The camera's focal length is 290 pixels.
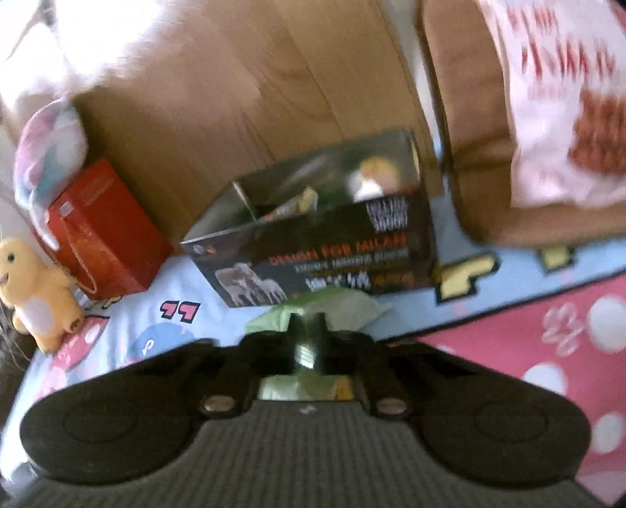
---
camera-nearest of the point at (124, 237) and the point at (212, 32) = the point at (212, 32)
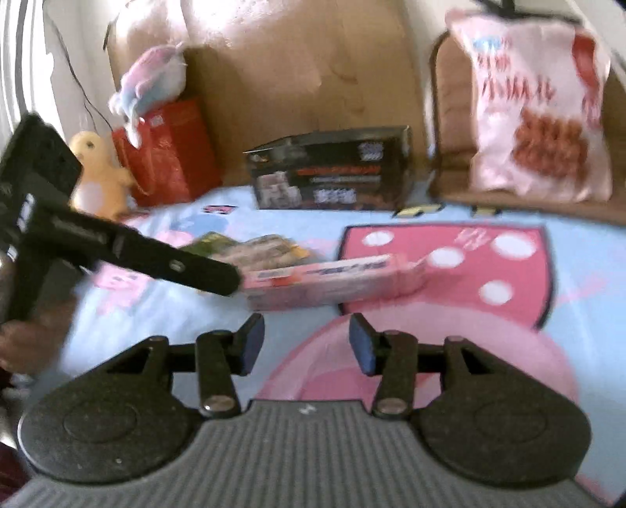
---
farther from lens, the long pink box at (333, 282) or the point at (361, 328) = the long pink box at (333, 282)
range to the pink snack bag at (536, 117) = 21.8 centimetres
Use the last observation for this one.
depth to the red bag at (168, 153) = 48.2 centimetres
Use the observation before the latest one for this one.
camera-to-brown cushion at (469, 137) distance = 25.2 centimetres
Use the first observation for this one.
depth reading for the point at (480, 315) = 15.9 centimetres
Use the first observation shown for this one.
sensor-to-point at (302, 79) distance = 25.5 centimetres
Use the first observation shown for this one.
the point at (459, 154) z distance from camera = 26.9 centimetres
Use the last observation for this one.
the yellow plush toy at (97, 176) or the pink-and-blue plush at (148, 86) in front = the pink-and-blue plush
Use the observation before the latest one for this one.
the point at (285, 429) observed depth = 5.0 centimetres
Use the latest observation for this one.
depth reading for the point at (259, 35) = 39.2 centimetres
